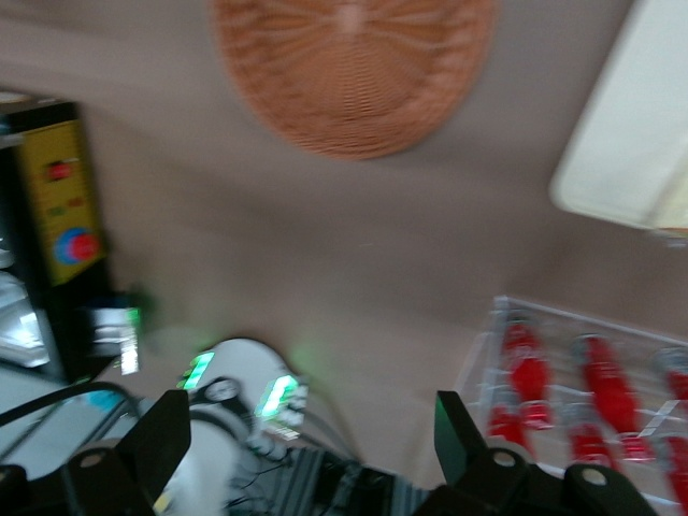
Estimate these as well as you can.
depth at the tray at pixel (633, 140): 0.467 m
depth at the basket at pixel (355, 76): 0.491 m
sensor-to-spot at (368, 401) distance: 0.766 m
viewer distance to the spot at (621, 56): 0.431 m
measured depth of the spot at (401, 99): 0.487 m
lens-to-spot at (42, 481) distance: 0.105 m
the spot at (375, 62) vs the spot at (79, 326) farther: the spot at (79, 326)
